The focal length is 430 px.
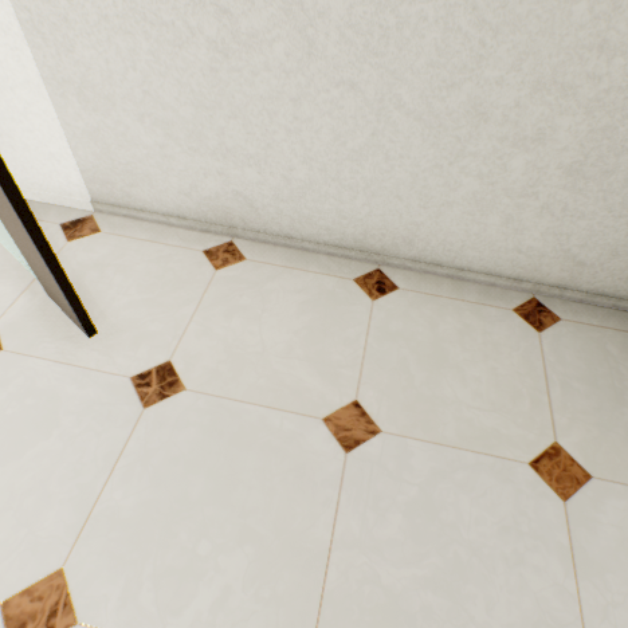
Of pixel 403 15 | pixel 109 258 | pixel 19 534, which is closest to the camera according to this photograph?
pixel 19 534

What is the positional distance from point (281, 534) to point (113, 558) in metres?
0.49

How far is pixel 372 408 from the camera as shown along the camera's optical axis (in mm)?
1612

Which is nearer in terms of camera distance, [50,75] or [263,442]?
[263,442]

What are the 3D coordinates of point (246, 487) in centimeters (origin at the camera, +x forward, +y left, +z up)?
(140, 22, -58)

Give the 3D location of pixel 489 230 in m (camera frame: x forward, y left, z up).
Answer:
(1.87, -0.76, 0.36)

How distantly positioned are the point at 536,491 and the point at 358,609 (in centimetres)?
72

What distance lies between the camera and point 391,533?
133cm

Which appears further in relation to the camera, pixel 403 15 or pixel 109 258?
pixel 109 258

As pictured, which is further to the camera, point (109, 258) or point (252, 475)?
point (109, 258)

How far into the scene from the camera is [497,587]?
1244 mm

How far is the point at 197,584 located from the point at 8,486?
70 centimetres

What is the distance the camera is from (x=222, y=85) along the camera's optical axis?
166 cm

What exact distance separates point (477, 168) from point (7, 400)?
1.96 meters

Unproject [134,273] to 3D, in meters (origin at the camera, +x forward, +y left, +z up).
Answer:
(2.01, 0.83, 0.19)

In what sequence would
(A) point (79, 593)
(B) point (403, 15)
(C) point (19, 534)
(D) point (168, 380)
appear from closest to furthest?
(A) point (79, 593) → (C) point (19, 534) → (B) point (403, 15) → (D) point (168, 380)

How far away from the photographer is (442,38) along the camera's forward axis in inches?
55.2

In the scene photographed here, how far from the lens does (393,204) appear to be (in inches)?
74.1

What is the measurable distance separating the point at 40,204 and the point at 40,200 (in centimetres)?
3

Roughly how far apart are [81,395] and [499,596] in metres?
1.55

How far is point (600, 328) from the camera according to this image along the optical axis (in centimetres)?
194

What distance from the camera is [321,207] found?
1973 millimetres

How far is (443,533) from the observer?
1.33m
